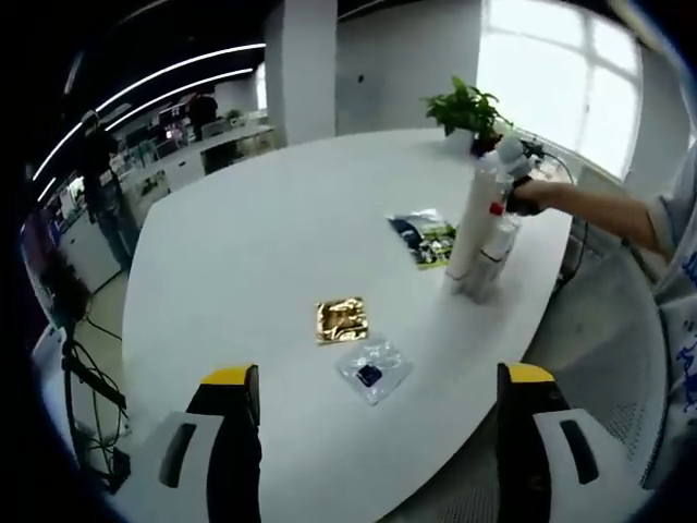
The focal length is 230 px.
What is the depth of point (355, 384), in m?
0.223
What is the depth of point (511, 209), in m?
0.329
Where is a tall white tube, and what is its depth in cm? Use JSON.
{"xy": [472, 222], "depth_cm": 23.4}
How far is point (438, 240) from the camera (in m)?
0.402
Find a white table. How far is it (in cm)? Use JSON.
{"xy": [273, 229], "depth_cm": 43.0}
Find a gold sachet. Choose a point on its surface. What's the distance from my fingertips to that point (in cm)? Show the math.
Where the fingertips would meet: pixel (367, 358), depth ≈ 12.4 cm
Gold sachet: pixel (342, 319), depth ≈ 28.4 cm
Ahead = object depth - fingertip depth = 28.4 - 12.4 = 16.0 cm
Right of the fingertips ≈ -3.4 cm
Down from the fingertips ≈ 1.3 cm
Distance = √(ahead² + right² + down²) = √(16.0² + (-3.4)² + 1.3²) = 16.4 cm
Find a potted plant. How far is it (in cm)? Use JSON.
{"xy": [469, 110], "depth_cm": 77.4}
